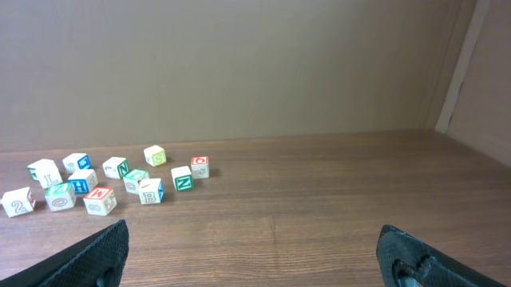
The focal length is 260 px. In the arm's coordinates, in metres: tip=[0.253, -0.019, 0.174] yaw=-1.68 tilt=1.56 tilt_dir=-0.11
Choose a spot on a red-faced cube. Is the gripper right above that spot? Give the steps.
Red-faced cube: at (100, 200)
Going straight down, the gripper lands: below the image
Offset right in the image ≈ -0.229 m
Offset up in the image ≈ 0.236 m
Image right, in the arm's axes = (cos(yaw), sin(yaw)) = (cos(-1.68), sin(-1.68)) = (-0.109, -0.994)
Image up, in the arm's axes = (-sin(yaw), cos(yaw)) = (0.994, -0.109)
Move = offset right · image right + offset up · image up = -0.229 · (-0.109, -0.994) + 0.236 · (0.994, -0.109) = (0.260, 0.202) m
Goal = tip + move = (0.253, -0.019) + (0.260, 0.202) = (0.513, 0.183) m
Length of the move = √(0.260² + 0.202²) = 0.329 m
Lined up (within 0.02 m)? 0.329 ≥ 0.02, so no
